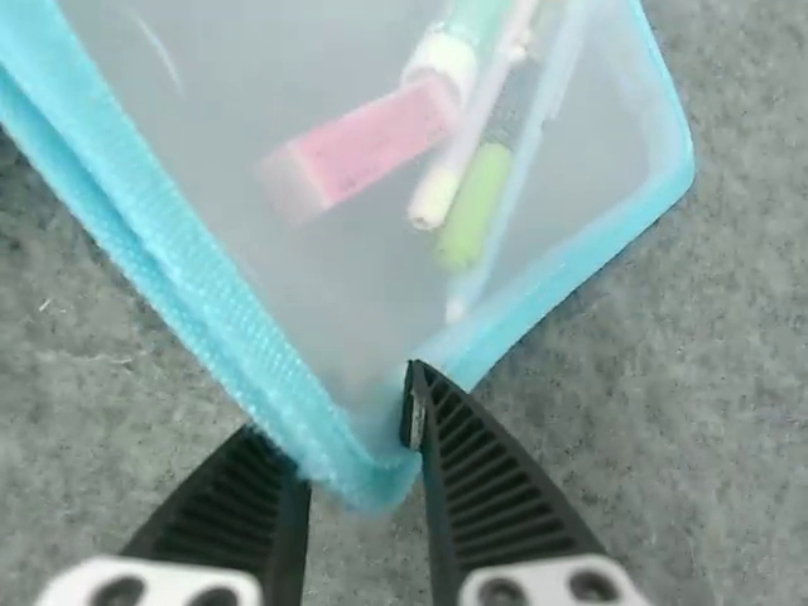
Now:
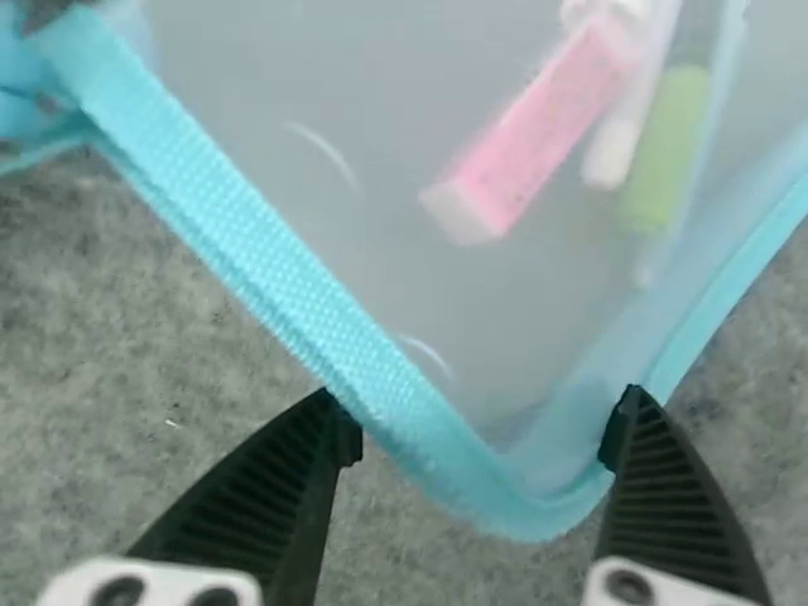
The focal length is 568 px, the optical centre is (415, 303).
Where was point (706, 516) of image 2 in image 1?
on the gripper
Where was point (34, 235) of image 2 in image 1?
out of view
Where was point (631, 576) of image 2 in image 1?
on the gripper
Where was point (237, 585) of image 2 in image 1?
on the gripper
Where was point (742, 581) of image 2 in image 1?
on the gripper
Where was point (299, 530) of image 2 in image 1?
on the gripper
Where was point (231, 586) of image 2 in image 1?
on the gripper
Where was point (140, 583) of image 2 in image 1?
on the gripper
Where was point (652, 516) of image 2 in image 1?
on the gripper
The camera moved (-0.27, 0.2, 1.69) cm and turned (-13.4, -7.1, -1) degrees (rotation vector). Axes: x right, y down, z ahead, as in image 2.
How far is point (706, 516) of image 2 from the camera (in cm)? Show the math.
Match in image 1: it moves with the camera, so can't triangulate
Depth ≈ 8.7 cm
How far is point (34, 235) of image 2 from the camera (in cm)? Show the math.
Match in image 1: out of view, so can't triangulate
Depth ≈ 14.7 cm
